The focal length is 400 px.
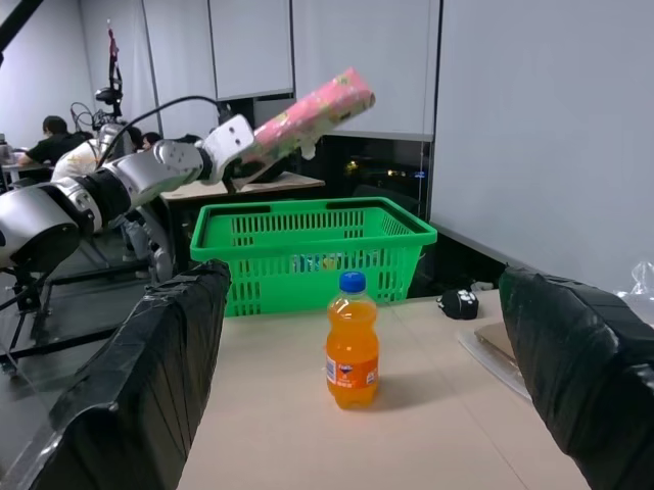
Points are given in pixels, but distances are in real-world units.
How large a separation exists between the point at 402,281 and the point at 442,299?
75mm

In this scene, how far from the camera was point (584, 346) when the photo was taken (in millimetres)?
69

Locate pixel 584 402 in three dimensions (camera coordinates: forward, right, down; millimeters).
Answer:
(69, 45, 27)

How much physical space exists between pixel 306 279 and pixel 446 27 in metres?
0.960

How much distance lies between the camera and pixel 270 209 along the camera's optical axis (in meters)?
0.845

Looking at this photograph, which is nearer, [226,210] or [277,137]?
[277,137]

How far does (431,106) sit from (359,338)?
1.051 meters

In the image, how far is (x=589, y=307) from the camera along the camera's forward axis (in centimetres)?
7.1

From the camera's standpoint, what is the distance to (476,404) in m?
0.444

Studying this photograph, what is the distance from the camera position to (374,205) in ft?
2.856

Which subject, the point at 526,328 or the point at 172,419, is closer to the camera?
the point at 172,419

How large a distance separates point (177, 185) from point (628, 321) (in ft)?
1.640

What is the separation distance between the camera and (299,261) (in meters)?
0.648

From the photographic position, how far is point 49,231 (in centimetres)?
35.8

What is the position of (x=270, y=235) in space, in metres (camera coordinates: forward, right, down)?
(0.854, -0.112, -0.026)

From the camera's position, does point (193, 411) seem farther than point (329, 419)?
No

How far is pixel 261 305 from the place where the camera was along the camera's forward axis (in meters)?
0.663

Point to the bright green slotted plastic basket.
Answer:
(308,246)
